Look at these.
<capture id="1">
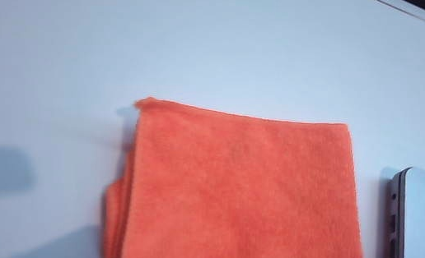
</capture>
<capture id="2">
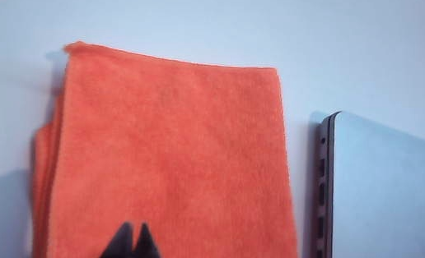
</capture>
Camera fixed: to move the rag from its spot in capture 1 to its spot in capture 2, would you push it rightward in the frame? no
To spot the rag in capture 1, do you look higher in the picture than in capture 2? no
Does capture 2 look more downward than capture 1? yes
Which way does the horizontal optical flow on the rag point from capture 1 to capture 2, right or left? left
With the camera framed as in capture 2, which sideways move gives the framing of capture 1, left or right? left
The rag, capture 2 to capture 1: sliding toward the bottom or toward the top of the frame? toward the bottom
